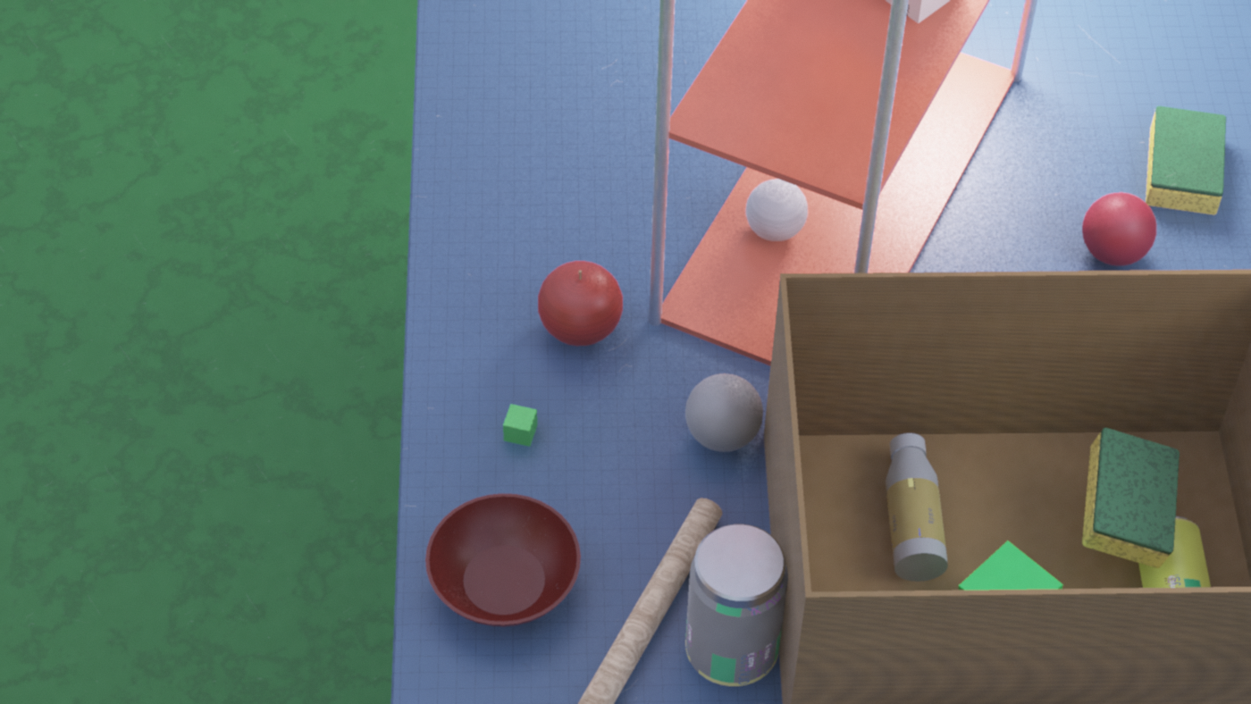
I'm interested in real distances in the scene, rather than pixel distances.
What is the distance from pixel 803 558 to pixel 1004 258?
1.843 feet

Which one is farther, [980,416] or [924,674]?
[980,416]

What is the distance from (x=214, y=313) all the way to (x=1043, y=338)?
4.224 ft

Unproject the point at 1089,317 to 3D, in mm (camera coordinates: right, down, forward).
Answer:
(378, -28, 1957)

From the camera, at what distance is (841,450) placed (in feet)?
6.796

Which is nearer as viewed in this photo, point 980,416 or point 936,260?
point 980,416

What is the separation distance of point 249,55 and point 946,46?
1426mm

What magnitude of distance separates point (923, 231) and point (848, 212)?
72 millimetres

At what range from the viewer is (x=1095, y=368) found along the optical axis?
201.3 cm

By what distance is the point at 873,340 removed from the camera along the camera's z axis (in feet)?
6.482

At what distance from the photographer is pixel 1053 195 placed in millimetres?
2256

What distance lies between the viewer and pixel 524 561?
1998 mm

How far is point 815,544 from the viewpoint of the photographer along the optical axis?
201.3 centimetres

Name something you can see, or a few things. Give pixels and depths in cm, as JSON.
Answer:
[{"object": "sponge", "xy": [1186, 160], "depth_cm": 224.2}, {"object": "jar", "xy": [735, 605], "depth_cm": 183.4}]

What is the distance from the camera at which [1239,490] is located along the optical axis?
6.647ft

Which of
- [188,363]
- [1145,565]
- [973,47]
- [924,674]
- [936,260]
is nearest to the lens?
[924,674]

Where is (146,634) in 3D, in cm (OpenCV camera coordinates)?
(-53.2, 31.4, 267.0)

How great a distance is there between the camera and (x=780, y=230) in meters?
2.172
